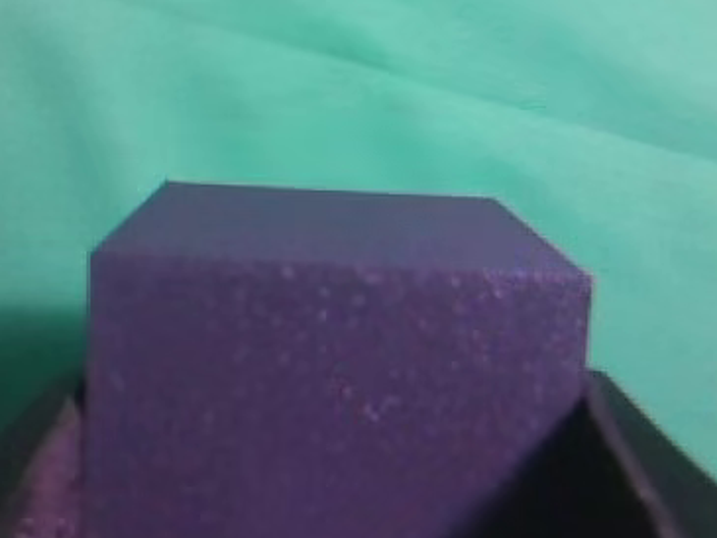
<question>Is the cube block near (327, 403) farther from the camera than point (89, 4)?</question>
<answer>nope</answer>
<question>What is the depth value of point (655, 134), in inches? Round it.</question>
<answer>10in</answer>
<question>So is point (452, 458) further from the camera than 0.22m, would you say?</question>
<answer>nope</answer>
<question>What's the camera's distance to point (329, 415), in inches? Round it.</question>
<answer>4in</answer>
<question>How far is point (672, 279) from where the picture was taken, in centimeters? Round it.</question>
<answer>25cm</answer>
